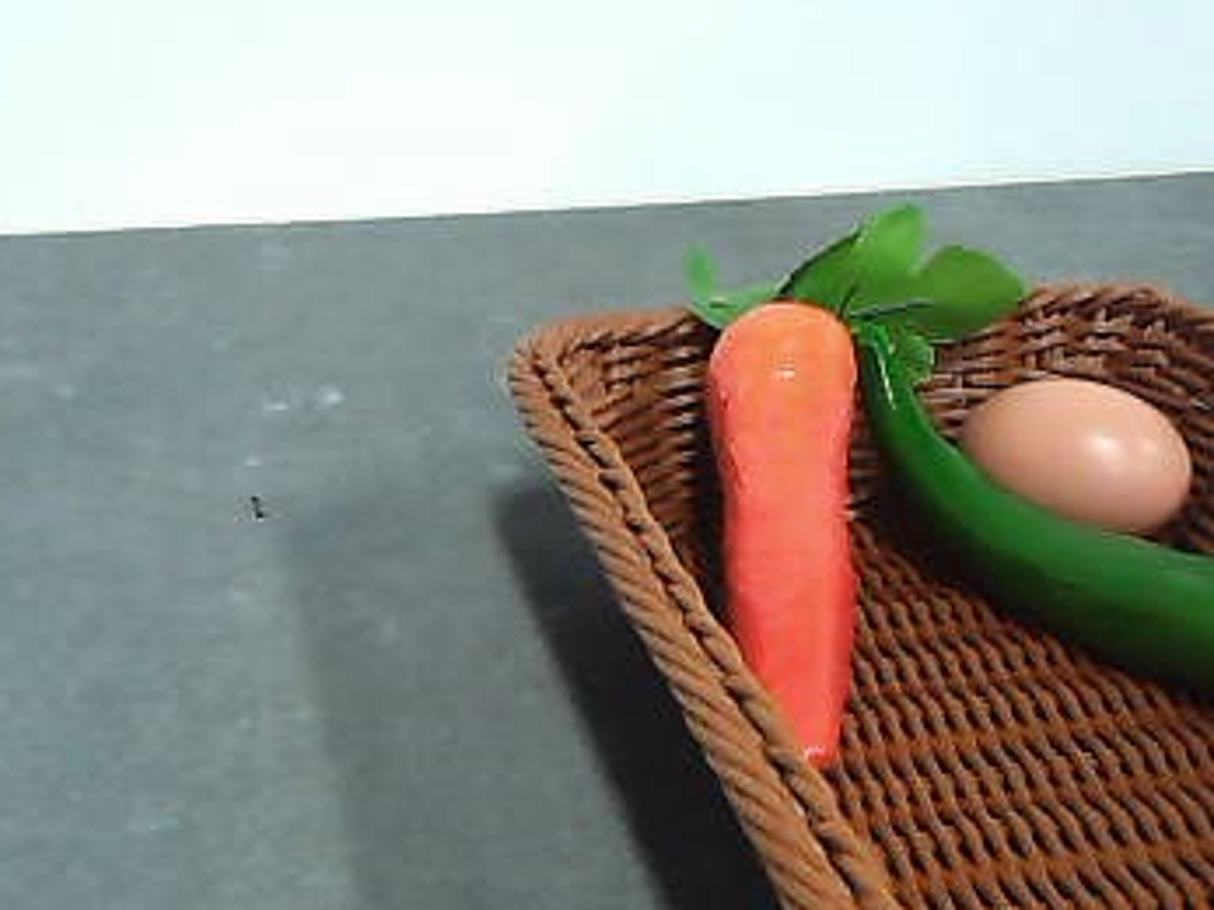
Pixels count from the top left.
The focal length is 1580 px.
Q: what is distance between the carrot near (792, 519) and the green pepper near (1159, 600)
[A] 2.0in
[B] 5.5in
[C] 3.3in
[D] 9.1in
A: C
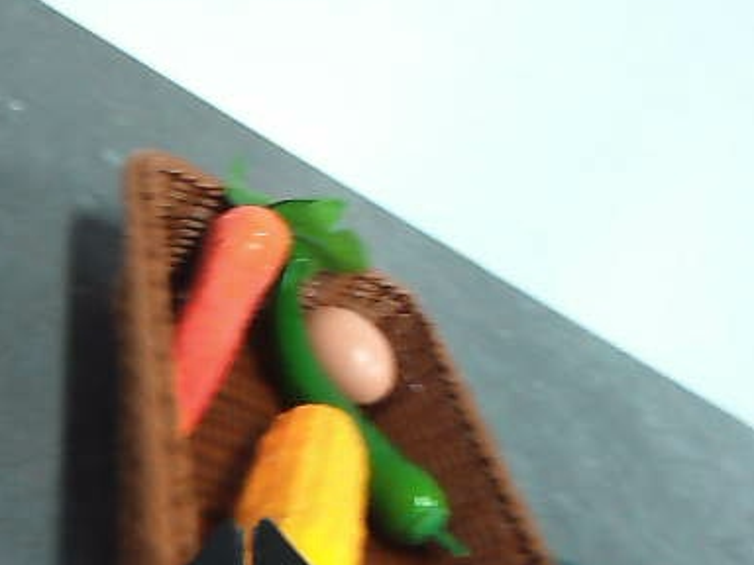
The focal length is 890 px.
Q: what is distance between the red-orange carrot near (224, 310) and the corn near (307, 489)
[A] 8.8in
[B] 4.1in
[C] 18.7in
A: B
